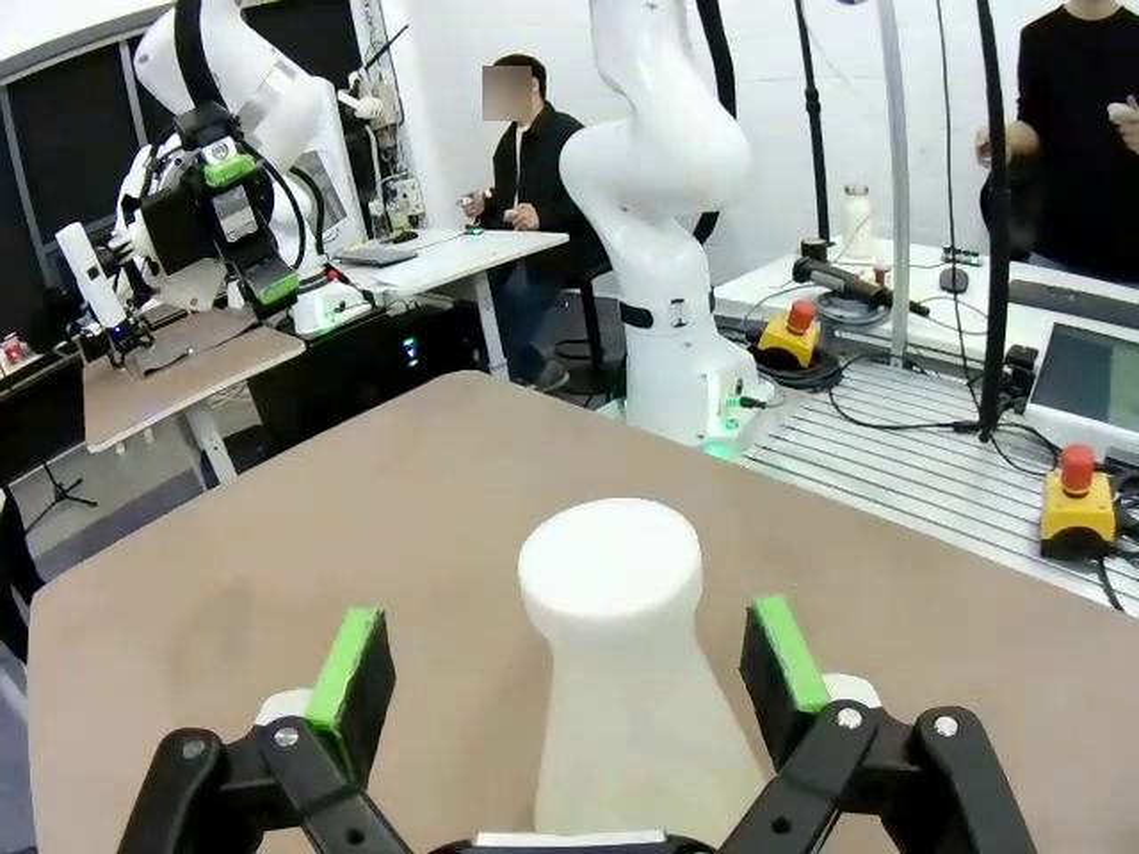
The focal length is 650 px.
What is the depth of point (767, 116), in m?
2.488
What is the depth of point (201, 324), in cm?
206.7
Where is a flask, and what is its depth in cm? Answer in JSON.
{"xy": [646, 751], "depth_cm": 18.3}
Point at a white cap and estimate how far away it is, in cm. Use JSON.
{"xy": [611, 568], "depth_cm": 17.2}
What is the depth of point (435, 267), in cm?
187.1
